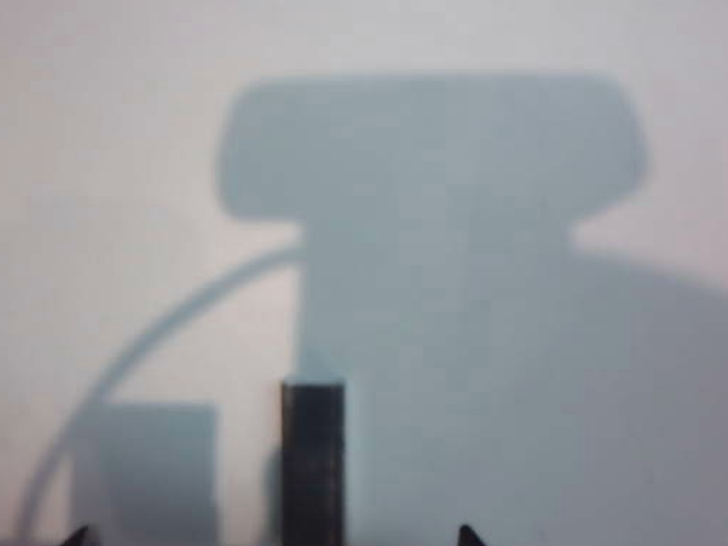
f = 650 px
> depth from camera for the small grey metal staple bar at (312, 466)
A) 264mm B) 64mm C) 130mm D) 32mm
C)
> Distance of point (351, 396) relative to the small grey metal staple bar at (312, 466)?
A) 16mm B) 48mm C) 28mm
A)
> Could you check if point (196, 260) is closer to the camera than 270mm?
A) No B) Yes
B)
> What's the depth of point (544, 51) in this frame?
A) 32mm B) 132mm C) 65mm D) 16mm
B)
